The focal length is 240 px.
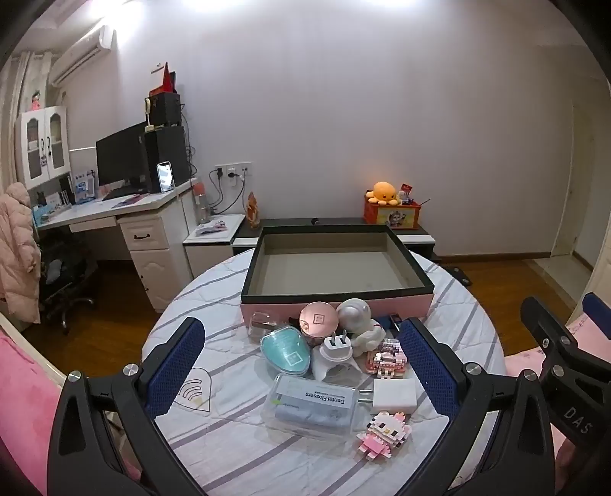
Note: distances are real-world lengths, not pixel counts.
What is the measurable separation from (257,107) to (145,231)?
3.182 ft

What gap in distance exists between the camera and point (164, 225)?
3.436 feet

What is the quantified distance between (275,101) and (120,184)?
1304 millimetres

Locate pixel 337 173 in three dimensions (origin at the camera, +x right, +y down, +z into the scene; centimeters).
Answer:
(23.9, -49.7, 144.0)

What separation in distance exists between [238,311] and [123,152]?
1552 millimetres

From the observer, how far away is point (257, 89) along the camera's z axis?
46.19 inches

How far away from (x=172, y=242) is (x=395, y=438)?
126.2 centimetres

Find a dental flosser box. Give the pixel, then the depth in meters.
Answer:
(313, 405), 0.193 meters

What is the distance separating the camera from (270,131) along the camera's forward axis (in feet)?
4.29

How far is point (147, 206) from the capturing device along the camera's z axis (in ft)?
3.16

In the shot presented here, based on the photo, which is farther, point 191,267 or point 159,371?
point 191,267

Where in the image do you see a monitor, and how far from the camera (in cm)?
(122, 160), 117.6 cm

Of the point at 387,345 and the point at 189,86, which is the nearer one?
the point at 387,345

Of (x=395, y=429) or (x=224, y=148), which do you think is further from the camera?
(x=224, y=148)

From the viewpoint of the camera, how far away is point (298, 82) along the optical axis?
1.16 metres

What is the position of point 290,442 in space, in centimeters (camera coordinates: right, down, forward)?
(-1.0, 19.1, 17.7)

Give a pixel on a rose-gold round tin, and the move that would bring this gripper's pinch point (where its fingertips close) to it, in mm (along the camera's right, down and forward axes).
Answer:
(318, 318), offset (21, 43, 133)

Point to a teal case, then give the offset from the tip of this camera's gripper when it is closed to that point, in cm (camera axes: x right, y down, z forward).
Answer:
(285, 353), offset (-1.6, 8.3, 12.5)

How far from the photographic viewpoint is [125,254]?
1753 mm

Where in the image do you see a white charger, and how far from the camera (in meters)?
(393, 393), 0.205 meters

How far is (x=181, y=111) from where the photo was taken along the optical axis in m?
1.14

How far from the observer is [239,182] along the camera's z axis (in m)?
1.46

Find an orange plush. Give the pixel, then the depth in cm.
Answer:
[386,194], 129.1 cm
